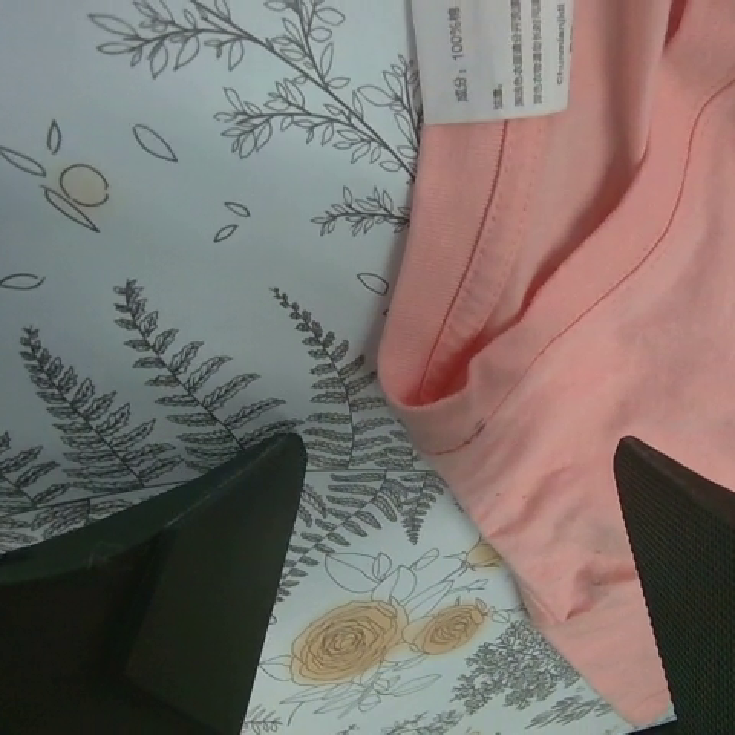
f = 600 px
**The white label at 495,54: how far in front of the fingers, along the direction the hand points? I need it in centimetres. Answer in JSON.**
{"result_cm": 4.7}

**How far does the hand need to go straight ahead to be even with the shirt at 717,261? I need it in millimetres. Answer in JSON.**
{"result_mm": 55}

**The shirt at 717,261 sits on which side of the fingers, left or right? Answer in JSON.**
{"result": "right"}

